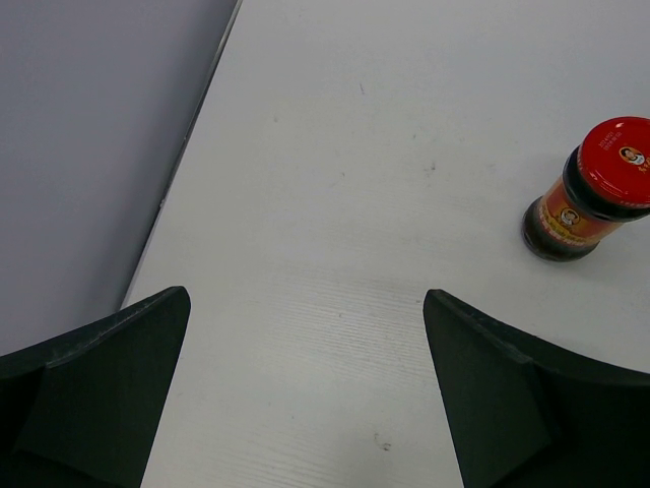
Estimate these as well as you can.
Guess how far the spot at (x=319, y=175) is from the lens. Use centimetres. 43
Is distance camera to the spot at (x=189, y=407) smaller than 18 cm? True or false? false
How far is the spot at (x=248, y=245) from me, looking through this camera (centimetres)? 42
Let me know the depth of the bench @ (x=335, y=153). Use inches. 17
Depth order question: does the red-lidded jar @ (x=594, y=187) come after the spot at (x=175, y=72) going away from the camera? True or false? false
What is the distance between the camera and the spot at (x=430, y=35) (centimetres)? 48
